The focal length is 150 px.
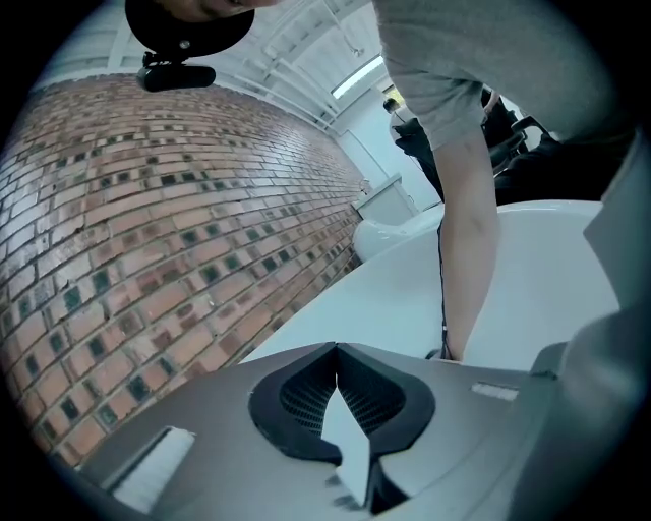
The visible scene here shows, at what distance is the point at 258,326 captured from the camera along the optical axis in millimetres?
395

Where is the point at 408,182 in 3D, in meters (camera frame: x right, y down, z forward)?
(1.511, -1.483, 2.458)

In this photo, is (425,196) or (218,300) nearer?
(218,300)

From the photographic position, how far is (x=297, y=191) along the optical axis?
0.81 metres

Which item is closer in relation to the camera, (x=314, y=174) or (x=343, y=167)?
(x=314, y=174)

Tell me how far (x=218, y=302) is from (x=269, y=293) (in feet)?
0.51

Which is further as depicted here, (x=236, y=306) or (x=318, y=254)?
(x=318, y=254)

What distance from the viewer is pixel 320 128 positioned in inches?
86.67

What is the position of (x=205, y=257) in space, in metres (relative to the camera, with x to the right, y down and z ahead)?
(-0.333, -0.013, 0.359)

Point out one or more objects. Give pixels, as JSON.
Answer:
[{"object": "brick wall", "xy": [153, 234]}]

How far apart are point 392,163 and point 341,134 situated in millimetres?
1152

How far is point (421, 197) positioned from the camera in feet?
8.12

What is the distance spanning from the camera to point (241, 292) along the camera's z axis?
39.9cm

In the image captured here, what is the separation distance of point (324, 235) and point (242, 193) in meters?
0.45

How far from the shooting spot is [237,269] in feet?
1.36

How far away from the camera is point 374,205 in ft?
4.26

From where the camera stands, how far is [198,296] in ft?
1.02

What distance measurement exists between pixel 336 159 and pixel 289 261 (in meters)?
1.86
